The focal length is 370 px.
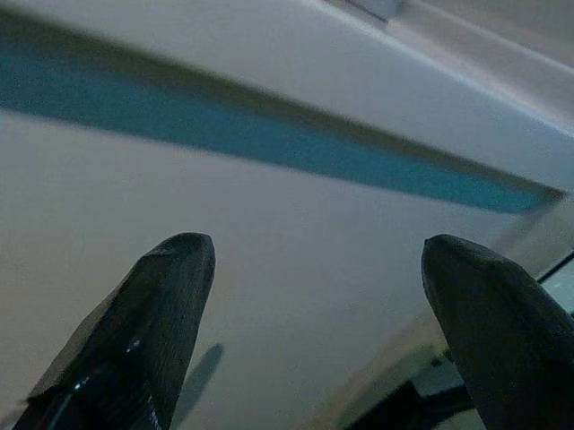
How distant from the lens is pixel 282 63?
13.1 cm

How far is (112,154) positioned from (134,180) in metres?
0.02

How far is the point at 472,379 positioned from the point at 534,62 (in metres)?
0.34

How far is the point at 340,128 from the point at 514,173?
0.462 ft

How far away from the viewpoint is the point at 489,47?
14.00 inches

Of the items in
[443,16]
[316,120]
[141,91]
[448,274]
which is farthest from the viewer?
[443,16]

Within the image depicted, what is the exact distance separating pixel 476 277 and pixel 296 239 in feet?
0.52

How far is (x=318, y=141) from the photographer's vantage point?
17.7 centimetres

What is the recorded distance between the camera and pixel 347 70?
0.468 feet

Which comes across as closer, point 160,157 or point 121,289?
point 121,289

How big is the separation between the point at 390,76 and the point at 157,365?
5.47 inches

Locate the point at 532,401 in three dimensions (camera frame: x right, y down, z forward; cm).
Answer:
(4.2, 3.2, 6.2)

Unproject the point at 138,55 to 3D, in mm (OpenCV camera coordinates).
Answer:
(-47, -50, 112)

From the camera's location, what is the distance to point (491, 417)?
0.07 metres

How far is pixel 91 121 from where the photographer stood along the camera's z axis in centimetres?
13.3

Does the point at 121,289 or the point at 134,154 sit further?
the point at 134,154

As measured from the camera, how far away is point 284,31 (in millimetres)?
124

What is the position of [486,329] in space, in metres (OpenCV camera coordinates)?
(0.040, 0.024, 0.074)

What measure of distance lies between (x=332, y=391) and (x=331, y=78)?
45.7cm

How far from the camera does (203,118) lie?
0.486ft

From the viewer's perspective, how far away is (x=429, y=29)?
427mm

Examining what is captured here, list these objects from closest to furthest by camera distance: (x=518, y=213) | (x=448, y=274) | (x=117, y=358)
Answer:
(x=117, y=358) < (x=448, y=274) < (x=518, y=213)
